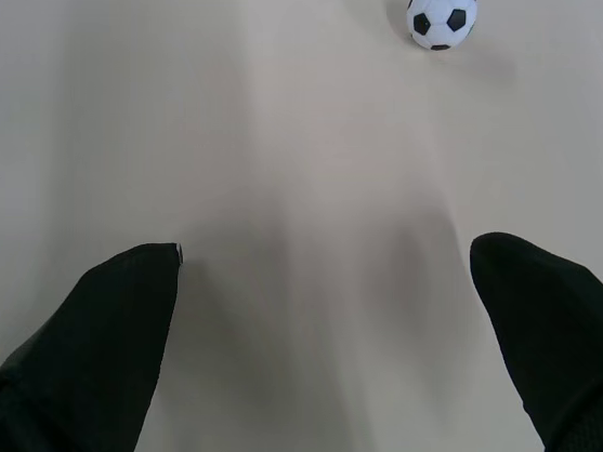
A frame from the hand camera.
How far is it from the soccer ball located at column 442, row 13 over to the spot at pixel column 217, row 241?
a: 9.0 centimeters b: 4.2 centimeters c: 41.4 centimeters d: 19.3 centimeters
a: 9.0 centimeters
How far does the soccer ball located at column 442, row 13 lie from the point of view of this shot?
a: 12.0 centimeters b: 7.4 centimeters
a: 12.0 centimeters
Compute the norm of the vector from the spot at pixel column 247, row 216 to the spot at pixel column 252, row 257. Answer in cm.
1.1 centimeters
is the spot at pixel column 247, row 216 further away than 20 centimeters from cam
a: No b: Yes
a: No
Measure how far the spot at pixel column 252, row 207 and the spot at pixel column 201, row 0 are from each other.
a: 6.6 centimeters b: 12.8 centimeters
a: 6.6 centimeters
how far is the spot at pixel column 428, row 182 from the spot at pixel column 468, row 2 in real life
a: 9.2 centimeters b: 5.3 centimeters
b: 5.3 centimeters
What's the distance from my viewpoint to the spot at pixel column 252, row 207?
a: 20.6 centimeters b: 11.0 centimeters
b: 11.0 centimeters
Please report the distance between the lens and the spot at pixel column 252, row 257.
a: 4.9 centimeters b: 23.0 centimeters c: 10.6 centimeters
c: 10.6 centimeters
